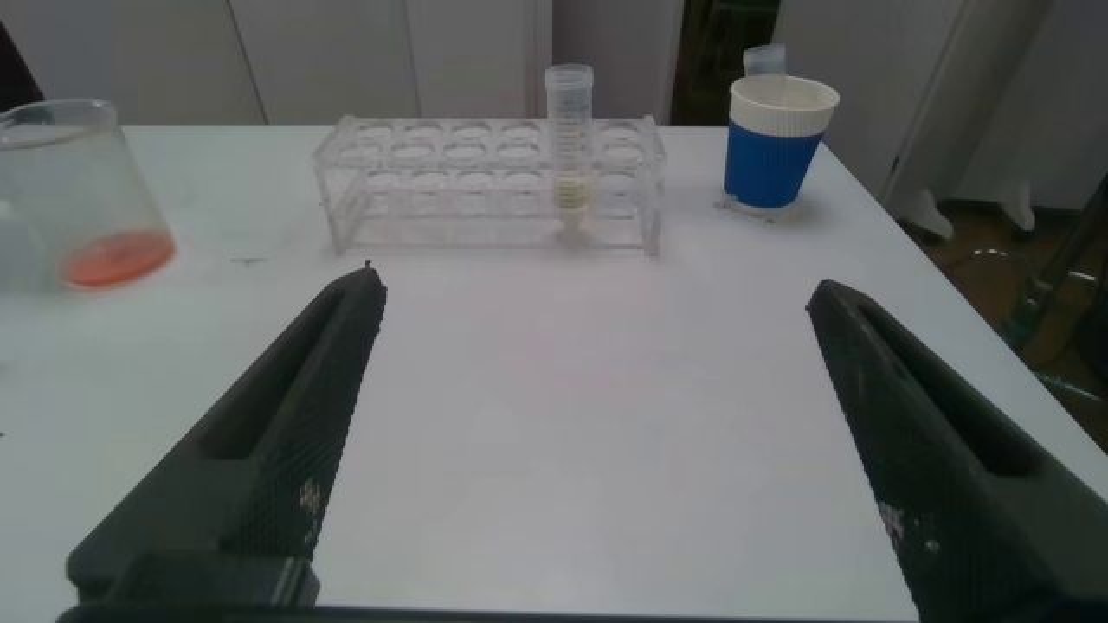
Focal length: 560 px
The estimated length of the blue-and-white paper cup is 10.1 centimetres.
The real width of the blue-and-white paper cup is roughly 6.2 centimetres.
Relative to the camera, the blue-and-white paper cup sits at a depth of 43.6 centimetres.
